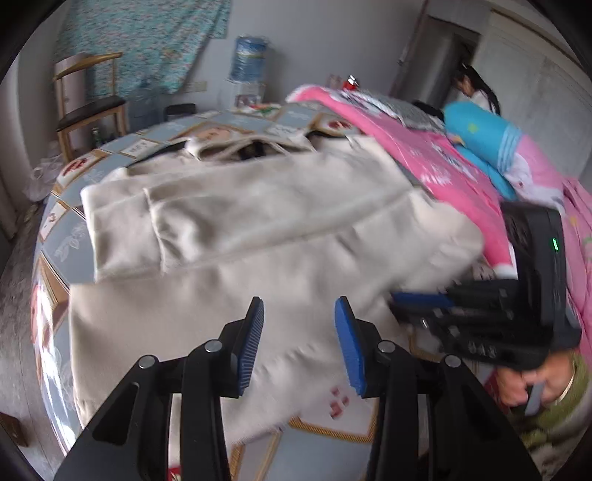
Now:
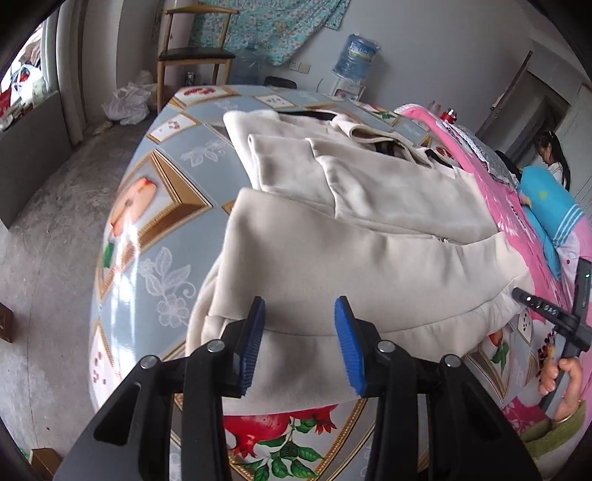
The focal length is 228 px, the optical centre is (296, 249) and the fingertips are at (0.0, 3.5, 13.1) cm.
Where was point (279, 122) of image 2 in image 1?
[125, 180]
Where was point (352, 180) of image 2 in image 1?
[184, 220]
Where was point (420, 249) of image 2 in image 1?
[266, 265]
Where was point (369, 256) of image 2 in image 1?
[196, 299]
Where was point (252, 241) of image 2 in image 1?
[84, 332]
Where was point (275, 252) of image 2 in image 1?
[104, 334]
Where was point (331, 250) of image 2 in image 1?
[151, 312]
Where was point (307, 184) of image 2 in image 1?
[136, 248]
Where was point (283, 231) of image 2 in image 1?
[105, 316]
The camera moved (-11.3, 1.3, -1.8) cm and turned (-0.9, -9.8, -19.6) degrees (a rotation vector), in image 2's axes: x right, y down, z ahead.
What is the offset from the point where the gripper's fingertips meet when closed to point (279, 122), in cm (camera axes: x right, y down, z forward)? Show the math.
Match in image 1: (125, 180)
Lens distortion: too large to triangulate
Depth ~ 26.3 cm
Right of the camera ~ -2.2 cm
Down from the camera ~ -16.5 cm
Offset = (right, down, depth) - fingertips = (-2.2, -16.5, 26.3) - (0.0, 3.5, 13.1) = (-2.2, -20.0, 13.2) cm
Would closing now pinch that exact spot? no
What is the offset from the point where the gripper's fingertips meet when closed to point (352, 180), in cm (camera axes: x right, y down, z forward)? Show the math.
Match in image 1: (184, 220)
Lens distortion: too large to triangulate
Depth ~ 22.3 cm
Right of the camera ~ 5.8 cm
Down from the camera ~ -7.1 cm
Offset = (right, down, depth) - fingertips = (5.8, -7.1, 22.3) - (0.0, 3.5, 13.1) = (5.8, -10.6, 9.2) cm
Would closing now pinch that exact spot? no
